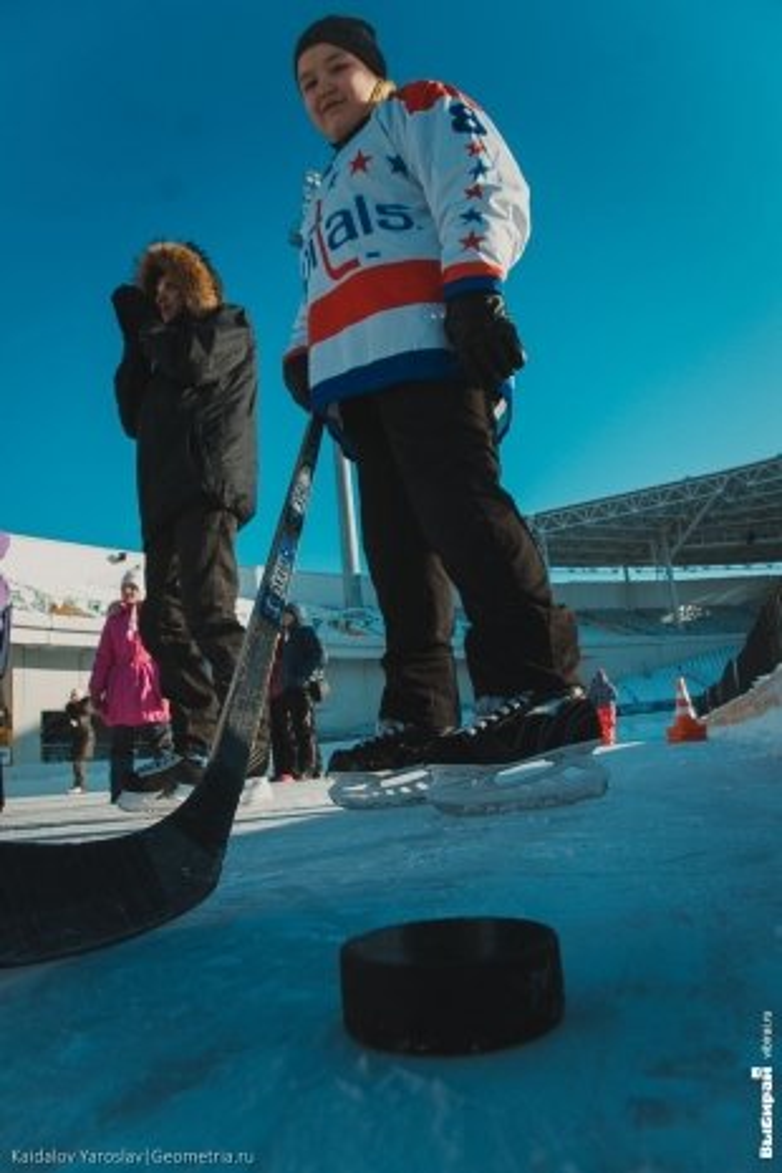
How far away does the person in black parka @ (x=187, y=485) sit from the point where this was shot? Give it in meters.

3.787 meters

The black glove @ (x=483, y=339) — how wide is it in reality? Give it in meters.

0.119 meters

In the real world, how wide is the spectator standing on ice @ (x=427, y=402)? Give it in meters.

0.443 meters

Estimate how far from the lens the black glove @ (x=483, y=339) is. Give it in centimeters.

252.7 centimeters

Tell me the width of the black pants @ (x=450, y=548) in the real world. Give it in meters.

0.333 meters

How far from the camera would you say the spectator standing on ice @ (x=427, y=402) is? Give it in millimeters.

2735 millimeters

